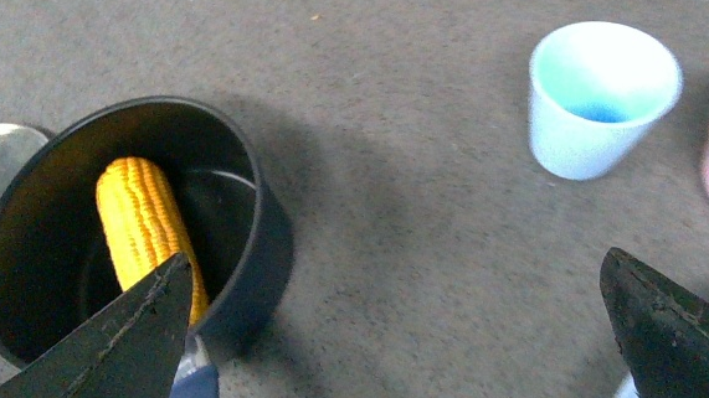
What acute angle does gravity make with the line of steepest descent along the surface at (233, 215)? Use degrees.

87

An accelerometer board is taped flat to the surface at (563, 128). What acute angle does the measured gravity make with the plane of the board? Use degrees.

10

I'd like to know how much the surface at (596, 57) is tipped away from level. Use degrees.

69

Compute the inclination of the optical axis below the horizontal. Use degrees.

61

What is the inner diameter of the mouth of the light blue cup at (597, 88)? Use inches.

2.8

